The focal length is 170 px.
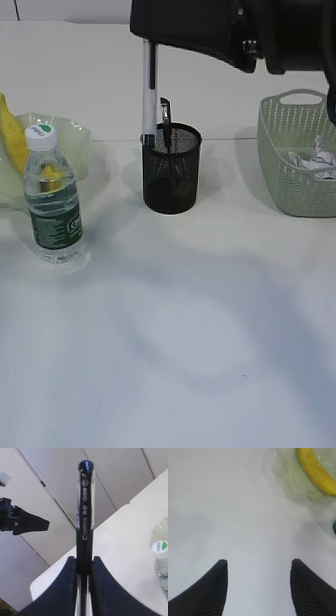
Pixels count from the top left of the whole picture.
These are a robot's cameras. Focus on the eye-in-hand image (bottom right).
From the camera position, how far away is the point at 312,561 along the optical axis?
0.399 metres

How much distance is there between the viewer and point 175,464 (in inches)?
19.19

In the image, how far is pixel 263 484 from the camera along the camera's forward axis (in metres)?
0.462

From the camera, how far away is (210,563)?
40.5cm

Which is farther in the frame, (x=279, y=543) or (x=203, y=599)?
(x=279, y=543)

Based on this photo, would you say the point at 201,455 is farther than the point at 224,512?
Yes

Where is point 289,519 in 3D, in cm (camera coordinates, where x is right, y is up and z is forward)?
(9.5, 3.2, 43.1)

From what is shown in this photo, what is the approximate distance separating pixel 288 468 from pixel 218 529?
0.828ft

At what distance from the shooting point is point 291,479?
46.4 cm

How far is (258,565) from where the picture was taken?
40.0cm

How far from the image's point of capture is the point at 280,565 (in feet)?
1.306

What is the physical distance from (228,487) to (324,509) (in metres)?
0.257

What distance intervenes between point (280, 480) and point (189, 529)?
0.270 m

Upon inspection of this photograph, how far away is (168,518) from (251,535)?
213 mm

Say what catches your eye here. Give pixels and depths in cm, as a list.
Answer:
- bare desk [214, 511]: 44.3 cm

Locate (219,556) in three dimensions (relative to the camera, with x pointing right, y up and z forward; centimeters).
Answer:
(-7.6, -5.7, 40.9)

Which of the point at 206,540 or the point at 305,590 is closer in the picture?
the point at 305,590

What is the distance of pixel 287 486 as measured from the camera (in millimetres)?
458
